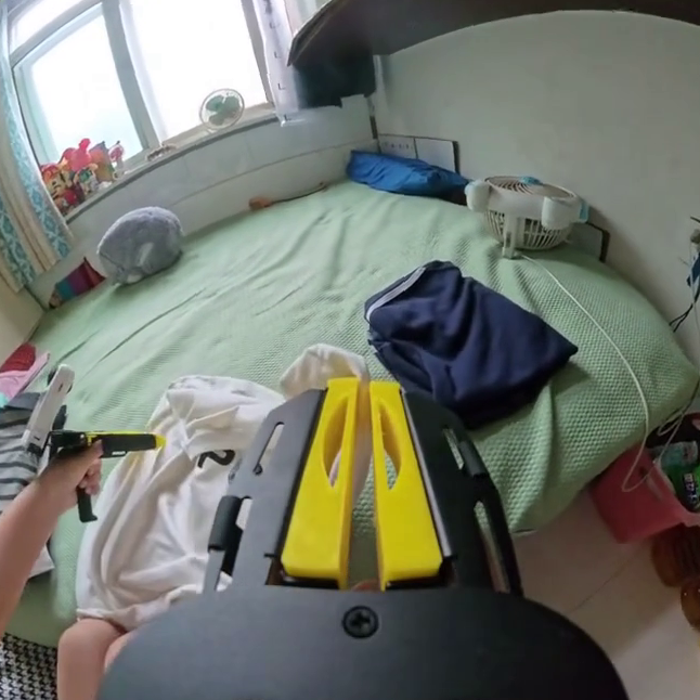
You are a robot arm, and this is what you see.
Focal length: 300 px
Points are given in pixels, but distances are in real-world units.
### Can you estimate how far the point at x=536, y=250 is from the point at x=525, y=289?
approx 8.0 inches

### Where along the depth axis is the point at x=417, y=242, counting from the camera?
Roughly 28.6 inches.

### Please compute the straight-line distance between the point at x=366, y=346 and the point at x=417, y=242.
Around 15.0 inches, point to point.

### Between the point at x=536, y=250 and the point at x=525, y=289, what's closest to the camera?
The point at x=525, y=289, I think.

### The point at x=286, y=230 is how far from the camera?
Close to 40.9 inches.

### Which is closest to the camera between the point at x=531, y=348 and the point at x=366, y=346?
The point at x=531, y=348 is closer.

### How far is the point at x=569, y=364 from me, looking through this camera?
Roughly 14.4 inches from the viewpoint.

